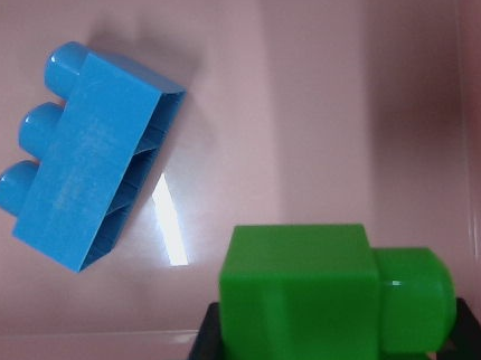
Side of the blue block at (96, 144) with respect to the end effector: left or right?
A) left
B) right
A) left
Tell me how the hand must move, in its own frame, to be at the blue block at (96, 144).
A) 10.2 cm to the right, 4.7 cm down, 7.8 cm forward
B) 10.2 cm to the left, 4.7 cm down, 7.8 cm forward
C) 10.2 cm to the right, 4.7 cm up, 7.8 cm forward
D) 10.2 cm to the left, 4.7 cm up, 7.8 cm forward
D) 10.2 cm to the left, 4.7 cm up, 7.8 cm forward
